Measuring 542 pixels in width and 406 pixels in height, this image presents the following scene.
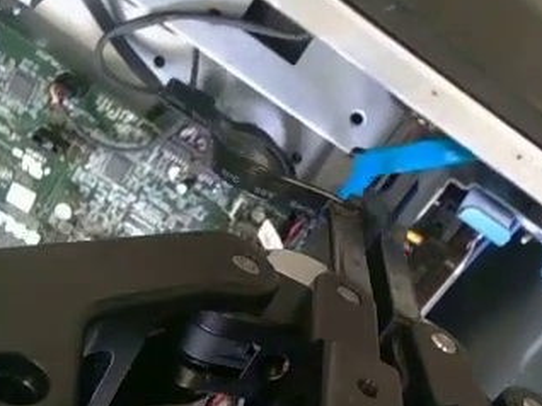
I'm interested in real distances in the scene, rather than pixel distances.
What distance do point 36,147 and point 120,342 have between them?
289mm

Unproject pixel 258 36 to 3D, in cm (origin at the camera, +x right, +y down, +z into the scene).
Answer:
(-0.4, -5.8, 24.6)

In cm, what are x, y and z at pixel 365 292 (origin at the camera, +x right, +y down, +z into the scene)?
(1.8, 1.7, 12.9)

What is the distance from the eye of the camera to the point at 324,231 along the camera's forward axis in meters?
0.15

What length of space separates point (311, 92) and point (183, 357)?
6.23 inches

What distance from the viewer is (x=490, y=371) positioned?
250mm

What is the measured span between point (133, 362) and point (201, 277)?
0.058ft

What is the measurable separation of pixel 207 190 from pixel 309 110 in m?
0.11

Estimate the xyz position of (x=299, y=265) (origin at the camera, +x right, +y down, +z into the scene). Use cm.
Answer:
(0.6, 1.2, 13.2)

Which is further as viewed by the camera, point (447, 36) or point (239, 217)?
point (239, 217)

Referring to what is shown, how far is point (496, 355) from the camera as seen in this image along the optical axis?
9.93 inches

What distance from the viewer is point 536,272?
0.26 meters

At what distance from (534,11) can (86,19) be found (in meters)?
0.24

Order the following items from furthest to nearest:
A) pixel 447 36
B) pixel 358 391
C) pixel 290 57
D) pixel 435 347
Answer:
1. pixel 290 57
2. pixel 447 36
3. pixel 435 347
4. pixel 358 391

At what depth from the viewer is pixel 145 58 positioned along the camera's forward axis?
0.35m

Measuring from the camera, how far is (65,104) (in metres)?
0.35

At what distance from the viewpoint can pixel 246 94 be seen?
343 millimetres

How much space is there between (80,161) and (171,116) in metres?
0.05

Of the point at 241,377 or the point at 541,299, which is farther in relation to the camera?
the point at 541,299

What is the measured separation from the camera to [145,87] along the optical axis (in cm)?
35.1

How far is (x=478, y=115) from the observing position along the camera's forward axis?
0.17 meters

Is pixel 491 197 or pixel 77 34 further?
pixel 77 34

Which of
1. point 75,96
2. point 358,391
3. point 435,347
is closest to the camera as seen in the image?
point 358,391
